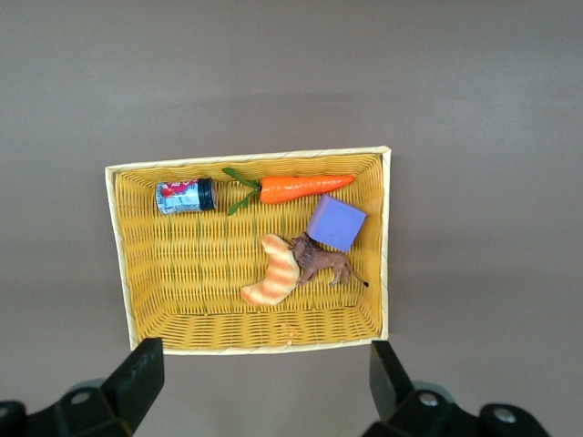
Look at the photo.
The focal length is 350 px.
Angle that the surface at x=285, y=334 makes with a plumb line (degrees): 22°
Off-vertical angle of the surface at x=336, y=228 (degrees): 90°
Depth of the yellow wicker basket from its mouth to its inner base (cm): 7cm
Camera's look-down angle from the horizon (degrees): 81°
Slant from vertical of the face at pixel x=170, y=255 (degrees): 90°
